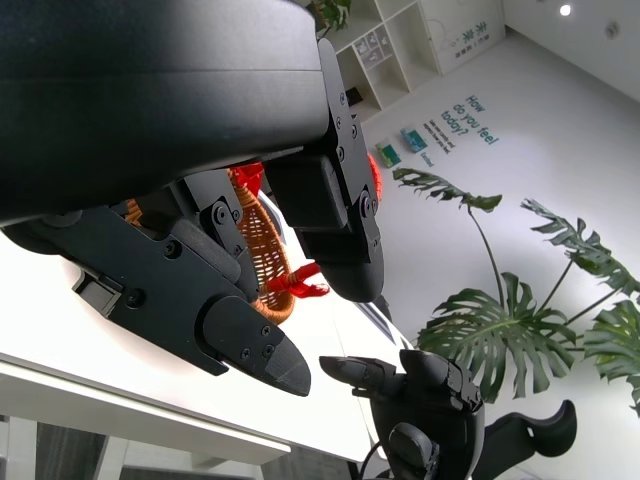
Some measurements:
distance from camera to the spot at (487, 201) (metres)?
About 2.09 m
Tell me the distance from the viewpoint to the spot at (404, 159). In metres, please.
About 3.69 m
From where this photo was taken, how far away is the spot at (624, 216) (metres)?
About 2.57 m
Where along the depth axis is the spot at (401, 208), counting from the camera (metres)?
About 3.44 m
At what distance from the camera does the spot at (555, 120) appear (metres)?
About 3.15 m
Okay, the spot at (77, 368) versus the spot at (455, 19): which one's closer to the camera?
The spot at (77, 368)
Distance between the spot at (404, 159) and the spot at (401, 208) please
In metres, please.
About 0.54 m
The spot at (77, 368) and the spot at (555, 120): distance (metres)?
About 3.67 m
